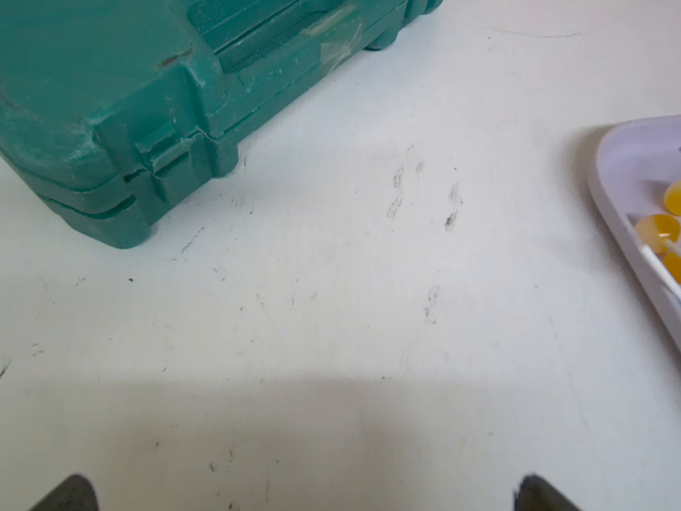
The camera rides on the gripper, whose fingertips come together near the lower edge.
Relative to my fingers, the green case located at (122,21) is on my left.
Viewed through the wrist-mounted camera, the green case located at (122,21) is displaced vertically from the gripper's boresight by 9.2 cm up.
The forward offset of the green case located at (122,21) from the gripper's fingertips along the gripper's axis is 11.3 cm.
